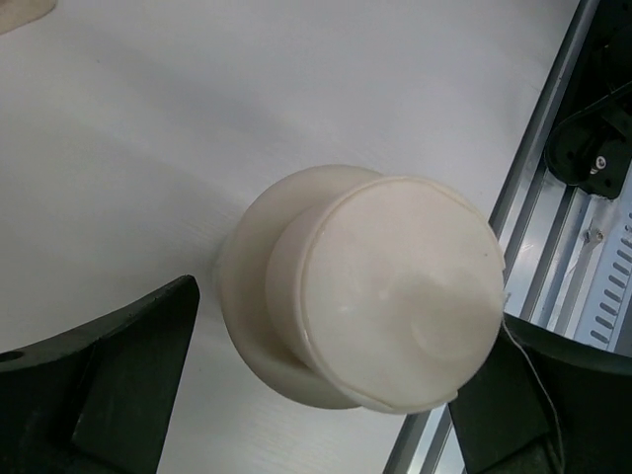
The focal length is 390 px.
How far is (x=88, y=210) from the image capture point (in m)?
0.198

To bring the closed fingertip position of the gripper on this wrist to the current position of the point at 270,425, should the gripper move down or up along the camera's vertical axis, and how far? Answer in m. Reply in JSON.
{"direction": "down", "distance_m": 0.084}

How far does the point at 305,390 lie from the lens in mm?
98

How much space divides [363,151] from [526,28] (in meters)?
0.172

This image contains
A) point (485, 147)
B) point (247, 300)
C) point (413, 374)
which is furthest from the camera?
point (485, 147)

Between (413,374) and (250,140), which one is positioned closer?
(413,374)

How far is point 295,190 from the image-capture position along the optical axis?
10.0 cm

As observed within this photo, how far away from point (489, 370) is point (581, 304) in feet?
0.791

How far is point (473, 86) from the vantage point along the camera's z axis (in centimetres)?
27.1

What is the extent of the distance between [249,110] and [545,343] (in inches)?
7.63

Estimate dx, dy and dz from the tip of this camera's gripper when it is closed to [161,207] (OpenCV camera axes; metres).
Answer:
(-0.083, -0.037, 0.059)

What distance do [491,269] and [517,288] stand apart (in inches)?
8.62

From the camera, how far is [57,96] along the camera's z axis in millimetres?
197

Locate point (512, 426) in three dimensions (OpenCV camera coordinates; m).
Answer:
(0.045, 0.042, 0.087)

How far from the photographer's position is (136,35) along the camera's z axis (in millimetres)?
210

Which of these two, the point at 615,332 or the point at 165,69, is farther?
the point at 615,332

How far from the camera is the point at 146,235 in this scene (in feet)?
0.672

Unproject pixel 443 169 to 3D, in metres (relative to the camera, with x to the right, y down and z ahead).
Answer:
(0.085, -0.048, 0.259)

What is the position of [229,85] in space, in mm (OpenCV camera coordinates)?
(-51, -90, 223)

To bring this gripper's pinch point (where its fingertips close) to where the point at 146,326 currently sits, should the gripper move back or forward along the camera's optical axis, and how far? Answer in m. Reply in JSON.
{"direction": "back", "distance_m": 0.044}

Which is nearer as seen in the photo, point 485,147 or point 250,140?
point 250,140

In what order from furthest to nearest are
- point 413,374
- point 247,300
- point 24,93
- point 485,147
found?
point 485,147 > point 24,93 > point 247,300 > point 413,374

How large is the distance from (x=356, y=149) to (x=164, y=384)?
176 millimetres

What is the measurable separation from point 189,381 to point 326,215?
0.561 ft

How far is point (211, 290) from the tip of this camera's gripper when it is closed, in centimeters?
8.5

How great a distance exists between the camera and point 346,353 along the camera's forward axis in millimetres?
69

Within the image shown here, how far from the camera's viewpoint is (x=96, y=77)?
8.00 inches
